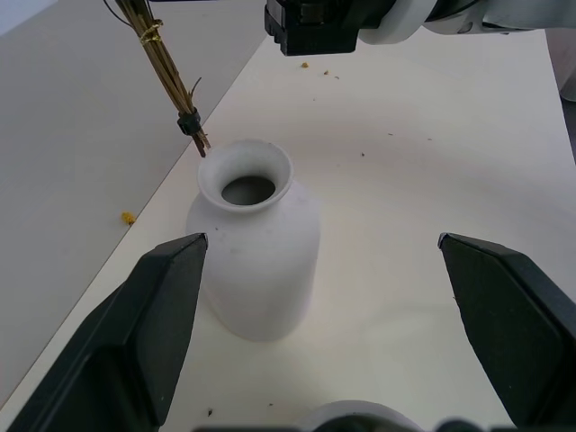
Between the surface at column 261, row 54 and the yellow fleck located at column 129, row 217, how far is it?
Answer:
0.294 meters
How far off is the yellow fleck located at column 129, row 217 from whoever took this picture?
Answer:
0.323 meters
Could you estimate how far the surface at column 164, row 275 is from the camera?
Answer:
0.072 meters
depth from camera for the surface at column 401, row 31
Answer:
0.142 meters
The surface at column 164, row 275 from the surface at column 507, row 251, distance?
Answer:
0.076 meters
If you measured from the camera, would the surface at column 561, row 130 or the surface at column 507, row 251 be closer?
Answer:
the surface at column 507, row 251
